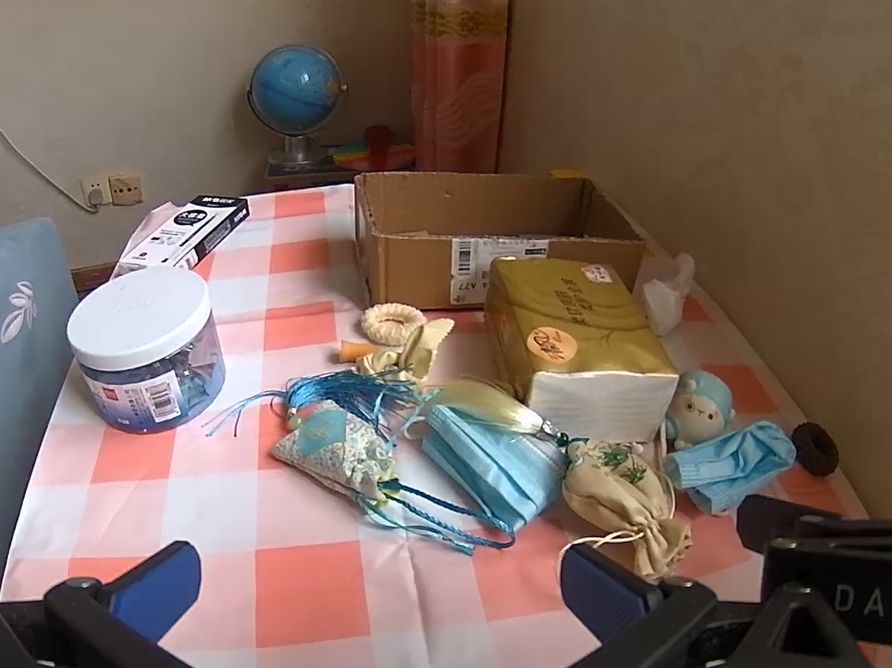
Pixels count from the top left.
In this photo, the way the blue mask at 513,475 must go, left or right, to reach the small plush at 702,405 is right.
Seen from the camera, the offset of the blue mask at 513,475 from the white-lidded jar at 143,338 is 21.2 cm right, 7.8 cm down and 1.9 cm back.
